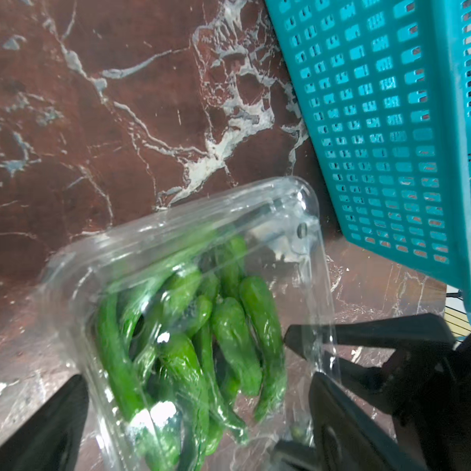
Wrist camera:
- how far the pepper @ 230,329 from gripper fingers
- The gap is 5.2 cm.
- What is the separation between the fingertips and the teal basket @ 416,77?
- Distance is 18.0 cm.
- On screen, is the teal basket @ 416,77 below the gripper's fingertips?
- No.
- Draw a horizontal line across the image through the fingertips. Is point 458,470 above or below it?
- Point 458,470 appears below the fingertips in the image.
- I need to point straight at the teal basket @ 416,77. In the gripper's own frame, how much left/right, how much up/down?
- It's 11.7 cm right and 9.5 cm up in the gripper's frame.
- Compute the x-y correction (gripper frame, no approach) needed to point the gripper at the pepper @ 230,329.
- Aligning the claw with the pepper @ 230,329 in gripper coordinates takes 1.8 cm right and 2.1 cm down.
